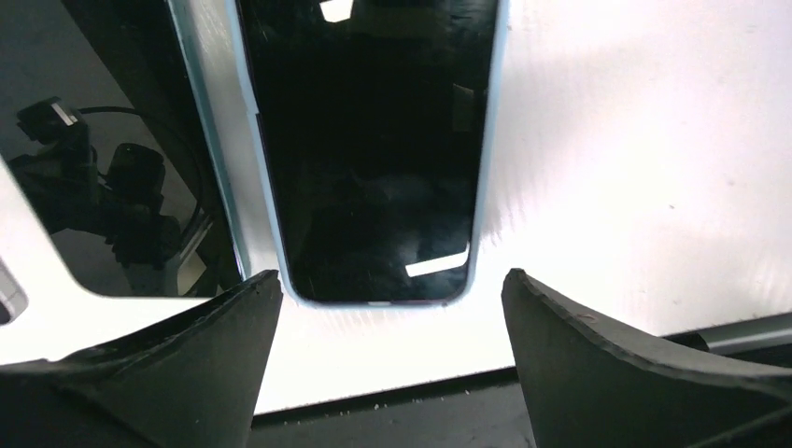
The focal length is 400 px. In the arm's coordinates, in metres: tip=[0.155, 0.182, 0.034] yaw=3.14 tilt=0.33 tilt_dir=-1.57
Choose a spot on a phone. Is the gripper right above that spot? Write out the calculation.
Phone: at (372, 70)
Going straight down, the gripper lands at: (393, 250)
Offset right in the picture ≈ -0.006 m
Offset up in the picture ≈ 0.069 m
Picture right, in the arm's axes = (cos(yaw), sin(yaw)) = (cos(3.14), sin(3.14)) = (-1.000, 0.002)
Picture up, in the arm's axes = (-sin(yaw), cos(yaw)) = (-0.002, -1.000)
Move = offset right × picture right + offset up × picture up = -0.006 × (-1.000, 0.002) + 0.069 × (-0.002, -1.000) = (0.006, -0.069) m
Target = tip + move = (0.155, 0.182) + (0.006, -0.069) = (0.161, 0.113) m
Distance to move = √(0.006² + (-0.069)²) = 0.069 m
Lined up (within 0.02 m)? 0.069 ≥ 0.02, so no
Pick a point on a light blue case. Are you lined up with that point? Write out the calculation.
Light blue case: at (502, 21)
Going straight down, the gripper lands at: (393, 250)
Offset right in the picture ≈ 0.034 m
Offset up in the picture ≈ 0.083 m
Picture right, in the arm's axes = (cos(yaw), sin(yaw)) = (cos(3.14), sin(3.14)) = (-1.000, 0.002)
Picture up, in the arm's axes = (-sin(yaw), cos(yaw)) = (-0.002, -1.000)
Move = offset right × picture right + offset up × picture up = 0.034 × (-1.000, 0.002) + 0.083 × (-0.002, -1.000) = (-0.034, -0.083) m
Target = tip + move = (0.155, 0.182) + (-0.034, -0.083) = (0.121, 0.099) m
Distance to move = √((-0.034)² + (-0.083)²) = 0.090 m
Lined up (within 0.02 m)? 0.090 ≥ 0.02, so no
